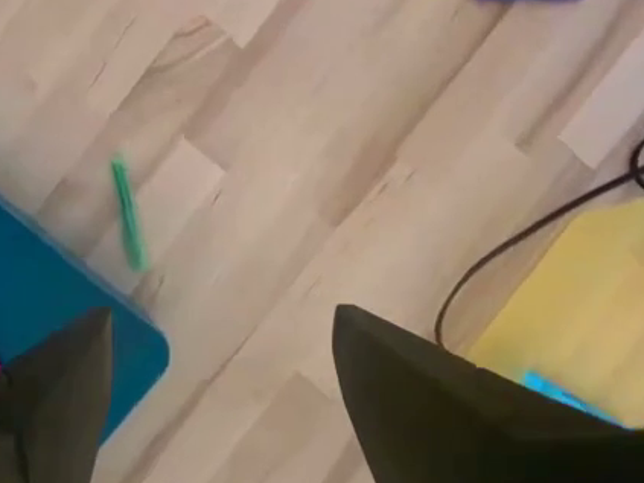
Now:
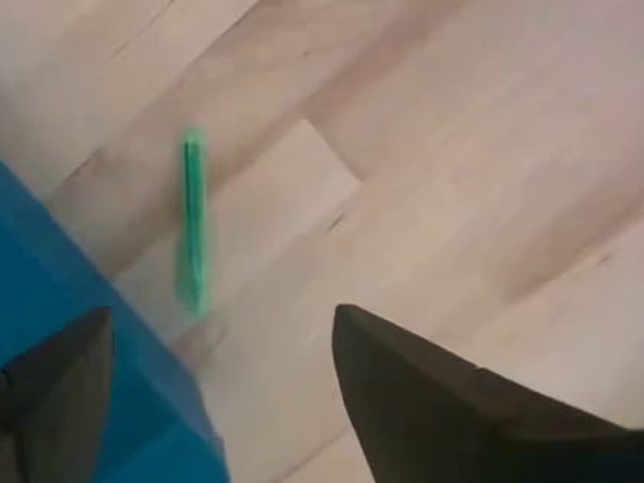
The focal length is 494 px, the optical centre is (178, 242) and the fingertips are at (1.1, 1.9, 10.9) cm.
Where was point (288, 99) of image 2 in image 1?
[171, 130]
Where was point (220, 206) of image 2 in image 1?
[142, 201]
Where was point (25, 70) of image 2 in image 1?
[10, 140]
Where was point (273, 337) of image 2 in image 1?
[193, 277]
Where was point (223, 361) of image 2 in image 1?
[165, 298]
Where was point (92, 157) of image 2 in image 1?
[59, 184]
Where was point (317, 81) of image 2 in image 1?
[187, 116]
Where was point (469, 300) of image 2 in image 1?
[311, 229]
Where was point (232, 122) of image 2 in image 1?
[139, 149]
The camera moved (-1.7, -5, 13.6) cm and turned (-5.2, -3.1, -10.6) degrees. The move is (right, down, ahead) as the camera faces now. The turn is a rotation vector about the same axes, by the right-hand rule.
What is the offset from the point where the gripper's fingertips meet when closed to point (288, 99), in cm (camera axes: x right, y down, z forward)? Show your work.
Match in image 1: (171, 130)
Lens distortion: small
With the camera's turn undone = (171, 130) rotated by (5.2, 3.1, 10.6) degrees = (223, 85)
Parallax in x = 223 - 288 = -65 px
Pixels from centre = 223 - 178 = 45 px
Depth = (focal length × move right - pixels from centre × move ahead) / parallax = (494 × (-1.7) - 45 × 13.6) / (-65) = (-839.8 - 612) / (-65) = -1451.8 / (-65) = 22.3 cm
Right of the camera = (x - centre x) × depth / focal length = (288 - 178) × 22.3 / 494 = 5.0 cm
Down from the camera = (y - centre y) × depth / focal length = (99 - 242) × 22.3 / 494 = -6.5 cm
Offset = (right, down, depth) - fingertips = (5.0, -6.5, 22.3) - (1.1, 1.9, 10.9) = (3.9, -8.4, 11.4) cm
Would closing now pinch that exact spot? no
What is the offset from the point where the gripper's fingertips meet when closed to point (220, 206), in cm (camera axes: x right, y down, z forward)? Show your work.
Match in image 1: (142, 201)
Lens distortion: small
With the camera's turn undone = (142, 201) rotated by (5.2, 3.1, 10.6) degrees = (181, 152)
Parallax in y = 152 - 206 = -54 px
Pixels from centre = 152 - 242 = -90 px
Depth = (focal length × move down - pixels from centre × move ahead) / parallax = (494 × (-5) - (-90) × 13.6) / (-54) = (-2470 - (-1224)) / (-54) = -1246 / (-54) = 23.1 cm
Right of the camera = (x - centre x) × depth / focal length = (220 - 178) × 23.1 / 494 = 2.0 cm
Down from the camera = (y - centre y) × depth / focal length = (206 - 242) × 23.1 / 494 = -1.7 cm
Offset = (right, down, depth) - fingertips = (2.0, -1.7, 23.1) - (1.1, 1.9, 10.9) = (0.9, -3.6, 12.2) cm
Would closing now pinch that exact spot? no
